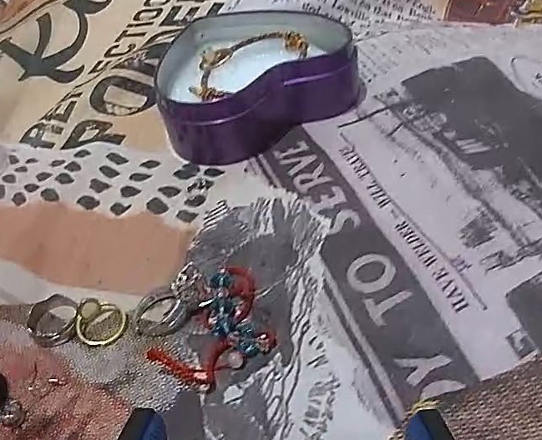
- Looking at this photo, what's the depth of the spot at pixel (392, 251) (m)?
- In this image, the depth of the spot at pixel (392, 251) is roughly 0.172 m.
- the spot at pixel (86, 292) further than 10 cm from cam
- yes
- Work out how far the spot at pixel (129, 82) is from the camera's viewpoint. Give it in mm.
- Seen from the camera, the spot at pixel (129, 82) lies at a depth of 292 mm.
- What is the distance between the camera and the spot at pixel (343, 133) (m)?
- The z-distance from the camera to the spot at pixel (343, 133) is 0.233 m.
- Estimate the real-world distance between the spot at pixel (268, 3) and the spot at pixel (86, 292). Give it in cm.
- Between the spot at pixel (268, 3) and the spot at pixel (86, 292), the distance is 22.7 cm.
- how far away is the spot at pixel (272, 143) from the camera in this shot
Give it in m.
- Along the camera's viewing axis, the spot at pixel (272, 143) is 0.238 m out.
